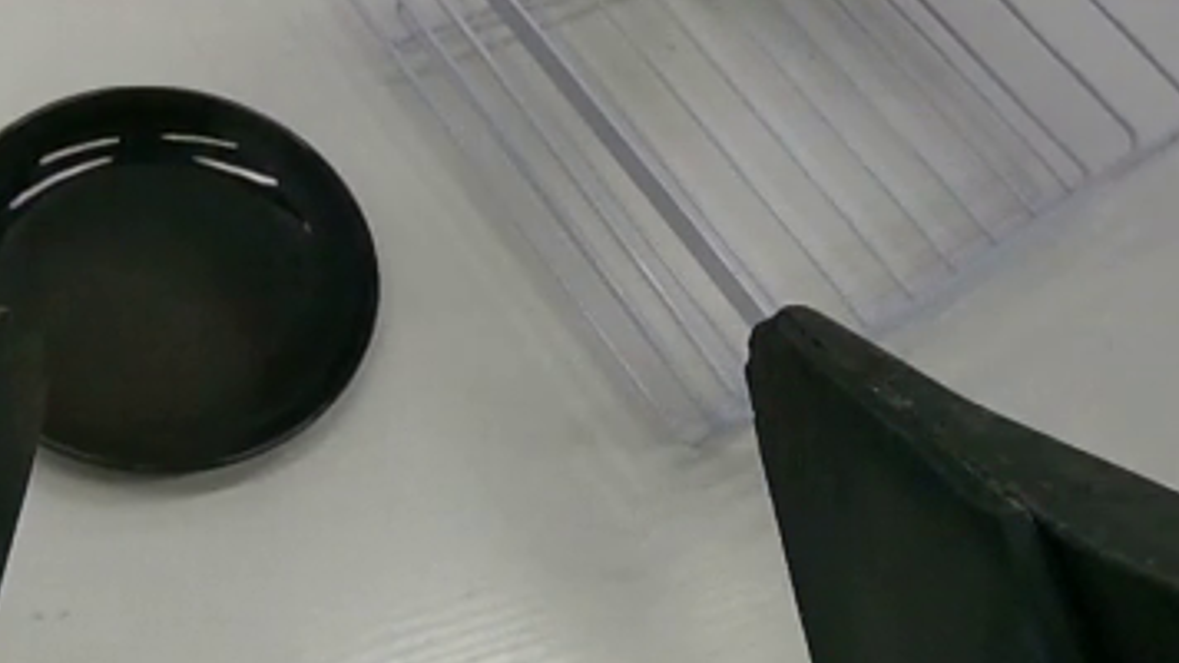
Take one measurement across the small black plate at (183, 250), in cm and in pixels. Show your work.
Actual span ≈ 14.6 cm
Opposite edges: (22, 122), (299, 425)
Span in the image = √((299 − 22)² + (425 − 122)²) = 411 px
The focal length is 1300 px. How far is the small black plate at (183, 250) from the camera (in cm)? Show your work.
Depth = focal length × actual span / span in the image = 1300 × 14.6 / 411 = 46.2 cm
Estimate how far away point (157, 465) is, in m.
0.401
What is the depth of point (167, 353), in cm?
43.3
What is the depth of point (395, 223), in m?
0.493
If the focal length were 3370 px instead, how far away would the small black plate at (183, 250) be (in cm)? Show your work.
Depth = focal length × actual span / span in the image = 3370 × 14.6 / 411 = 119.7 cm
